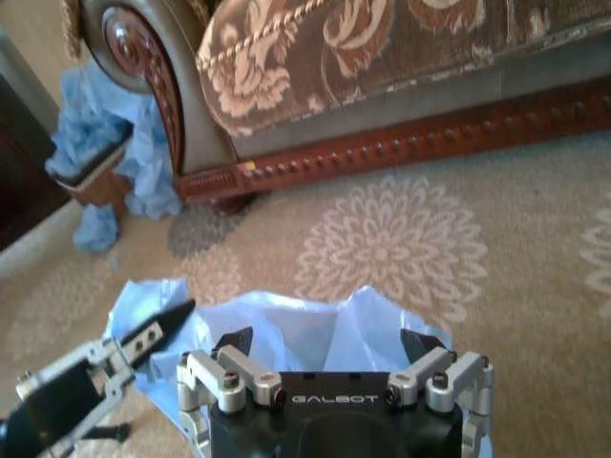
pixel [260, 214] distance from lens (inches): 40.4
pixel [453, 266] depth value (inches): 26.4
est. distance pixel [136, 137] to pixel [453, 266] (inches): 44.9
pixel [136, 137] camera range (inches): 46.3
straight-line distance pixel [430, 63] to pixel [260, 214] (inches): 24.7
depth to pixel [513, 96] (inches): 25.4
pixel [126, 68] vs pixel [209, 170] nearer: pixel [126, 68]
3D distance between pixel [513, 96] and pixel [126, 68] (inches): 36.6
